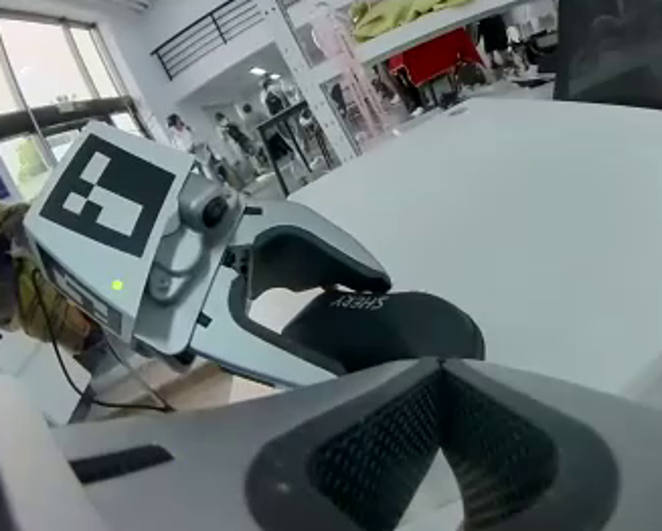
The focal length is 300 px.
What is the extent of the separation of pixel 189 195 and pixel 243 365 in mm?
91

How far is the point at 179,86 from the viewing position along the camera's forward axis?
6249 millimetres

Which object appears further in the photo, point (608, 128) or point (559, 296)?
point (608, 128)

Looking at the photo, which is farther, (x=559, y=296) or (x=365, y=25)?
(x=365, y=25)

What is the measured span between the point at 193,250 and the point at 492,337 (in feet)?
0.64

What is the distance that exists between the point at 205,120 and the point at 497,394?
285.34 inches

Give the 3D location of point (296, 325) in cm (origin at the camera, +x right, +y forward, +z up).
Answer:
(-2.5, 22.7, -4.2)

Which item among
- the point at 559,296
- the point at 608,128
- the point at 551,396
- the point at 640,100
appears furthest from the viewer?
the point at 640,100

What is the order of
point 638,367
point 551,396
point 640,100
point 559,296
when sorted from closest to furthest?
point 551,396 < point 638,367 < point 559,296 < point 640,100

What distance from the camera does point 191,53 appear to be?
19.401ft

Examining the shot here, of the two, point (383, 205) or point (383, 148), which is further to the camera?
point (383, 148)

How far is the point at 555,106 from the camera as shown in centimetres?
38.7

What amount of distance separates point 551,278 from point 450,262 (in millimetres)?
103

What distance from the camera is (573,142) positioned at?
0.925 feet

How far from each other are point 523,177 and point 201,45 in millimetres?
7816

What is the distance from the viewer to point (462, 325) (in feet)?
0.53

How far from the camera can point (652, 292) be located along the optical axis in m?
0.12

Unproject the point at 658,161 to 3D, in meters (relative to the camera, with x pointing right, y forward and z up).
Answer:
(0.313, 0.171, 0.093)

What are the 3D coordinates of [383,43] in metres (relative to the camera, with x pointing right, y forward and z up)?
(0.113, 0.742, 0.640)

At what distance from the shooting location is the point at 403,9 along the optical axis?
0.78 metres

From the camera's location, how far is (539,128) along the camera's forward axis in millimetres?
363

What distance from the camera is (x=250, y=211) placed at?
209 millimetres

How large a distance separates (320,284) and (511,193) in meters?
0.23
